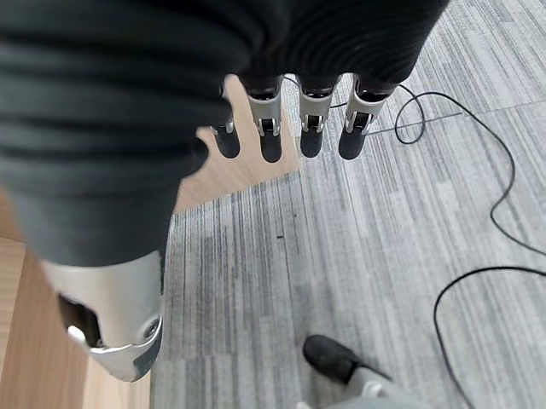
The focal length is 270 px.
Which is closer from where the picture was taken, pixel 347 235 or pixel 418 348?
pixel 418 348

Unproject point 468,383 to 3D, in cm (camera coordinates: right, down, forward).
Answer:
(38.7, 31.0, 49.2)

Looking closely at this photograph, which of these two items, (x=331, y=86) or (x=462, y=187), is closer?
(x=331, y=86)

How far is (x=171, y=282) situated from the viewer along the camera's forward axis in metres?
0.724

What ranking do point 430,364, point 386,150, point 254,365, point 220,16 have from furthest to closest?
point 386,150 → point 254,365 → point 430,364 → point 220,16

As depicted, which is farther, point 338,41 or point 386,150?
point 386,150

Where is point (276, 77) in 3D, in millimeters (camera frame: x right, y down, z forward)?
(5, -42, 81)

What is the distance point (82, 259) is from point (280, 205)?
26.57 inches

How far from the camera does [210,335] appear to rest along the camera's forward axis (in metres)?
0.648

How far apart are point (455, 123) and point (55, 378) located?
1154mm

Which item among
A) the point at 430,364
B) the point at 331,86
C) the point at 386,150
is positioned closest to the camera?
the point at 331,86

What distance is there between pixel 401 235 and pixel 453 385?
0.985ft

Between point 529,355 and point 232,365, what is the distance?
1.902 feet

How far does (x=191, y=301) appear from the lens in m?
0.691

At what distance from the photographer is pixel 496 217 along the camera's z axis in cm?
58.3

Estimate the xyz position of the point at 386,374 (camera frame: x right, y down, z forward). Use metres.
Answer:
(0.250, 0.313, 0.531)

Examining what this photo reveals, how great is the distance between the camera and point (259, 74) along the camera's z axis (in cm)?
7.4

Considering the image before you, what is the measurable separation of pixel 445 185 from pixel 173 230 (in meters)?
0.712

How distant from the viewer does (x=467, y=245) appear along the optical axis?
22.74 inches

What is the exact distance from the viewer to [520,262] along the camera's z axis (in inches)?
21.30

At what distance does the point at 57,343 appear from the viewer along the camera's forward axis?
65.4 cm

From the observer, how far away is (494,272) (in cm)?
54.8

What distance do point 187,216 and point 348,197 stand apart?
45.2 cm
